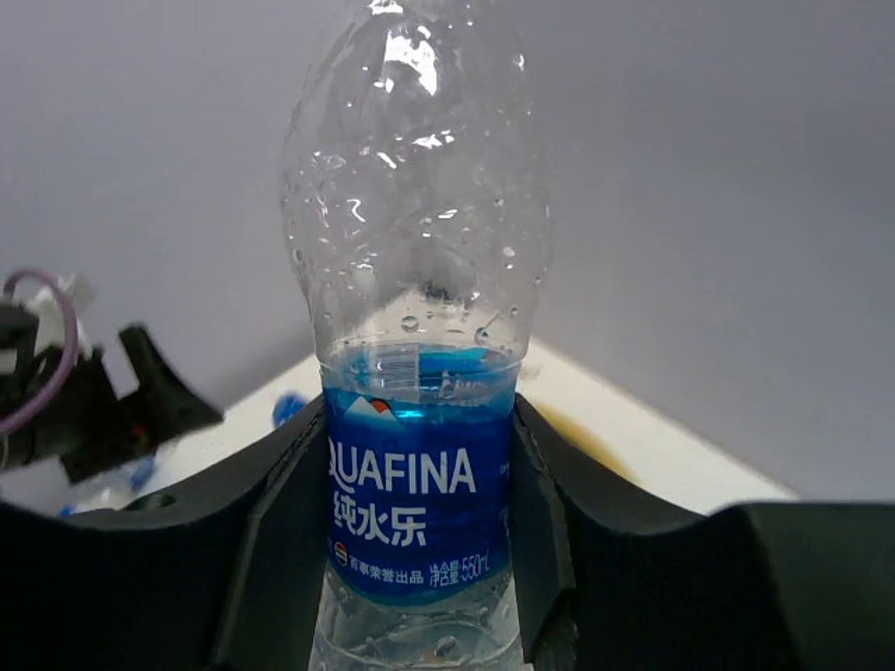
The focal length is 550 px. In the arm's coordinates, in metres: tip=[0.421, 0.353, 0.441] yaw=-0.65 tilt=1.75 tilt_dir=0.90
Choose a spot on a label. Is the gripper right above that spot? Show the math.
Label: pixel (416, 503)
Where the gripper would land: (424, 404)
Gap right in the image ≈ 0.003 m
Gap up in the image ≈ -0.040 m
Image right, in the arm's axes = (cos(yaw), sin(yaw)) = (cos(-0.65), sin(-0.65)) = (0.796, -0.605)
Image up, in the arm's axes = (-sin(yaw), cos(yaw)) = (0.605, 0.796)
Move = gap right × image right + gap up × image up = 0.003 × (0.796, -0.605) + (-0.040) × (0.605, 0.796) = (-0.022, -0.034) m
Target = tip + move = (0.421, 0.353) + (-0.022, -0.034) = (0.399, 0.319) m
Distance to move = √((-0.022)² + (-0.034)²) = 0.040 m
Lined up (within 0.02 m)? 0.040 ≥ 0.02, so no
